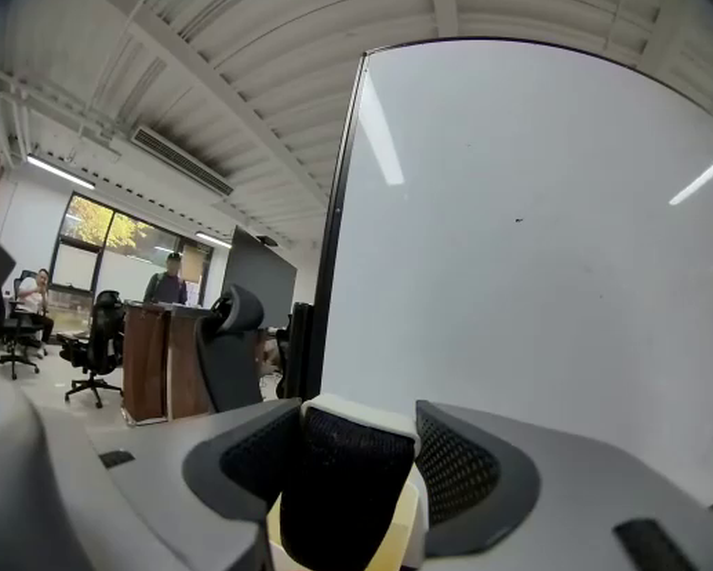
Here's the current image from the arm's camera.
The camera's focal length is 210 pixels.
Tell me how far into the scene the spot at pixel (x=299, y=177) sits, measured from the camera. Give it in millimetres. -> Approximately 2228 millimetres
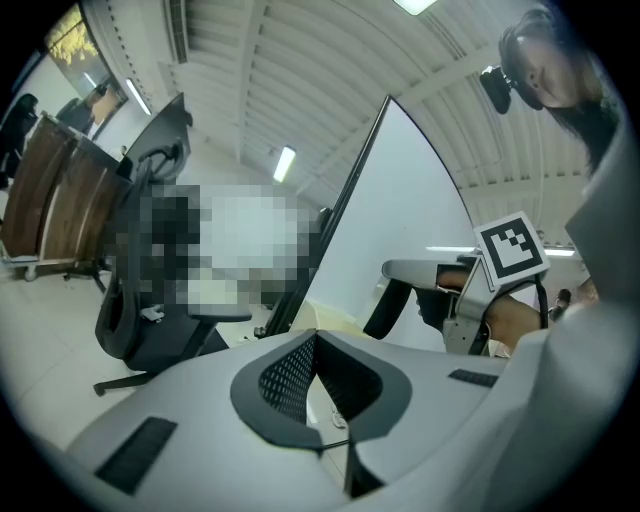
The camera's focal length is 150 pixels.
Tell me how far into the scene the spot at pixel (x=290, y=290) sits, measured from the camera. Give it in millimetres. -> Approximately 374 millimetres
